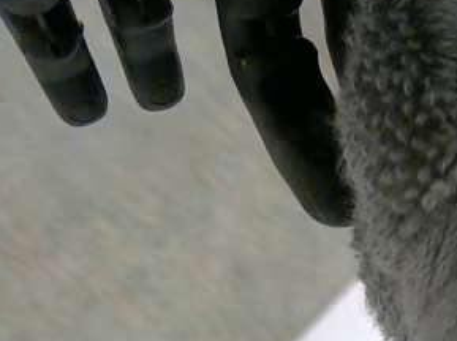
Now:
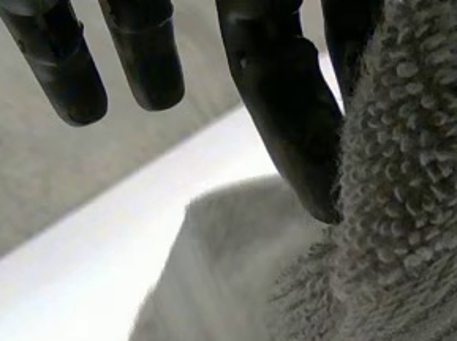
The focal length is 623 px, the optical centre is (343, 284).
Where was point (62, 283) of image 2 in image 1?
out of view
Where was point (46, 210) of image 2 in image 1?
[291, 327]
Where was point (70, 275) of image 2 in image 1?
out of view
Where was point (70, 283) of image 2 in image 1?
out of view
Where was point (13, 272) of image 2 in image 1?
out of view
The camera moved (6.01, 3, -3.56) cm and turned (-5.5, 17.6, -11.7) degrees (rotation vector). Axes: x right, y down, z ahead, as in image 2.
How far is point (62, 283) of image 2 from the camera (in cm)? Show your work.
Same point in image 1: out of view, so can't triangulate
Depth ≈ 53.5 cm
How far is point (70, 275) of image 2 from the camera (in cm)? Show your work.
Same point in image 1: out of view, so can't triangulate
Depth ≈ 54.3 cm
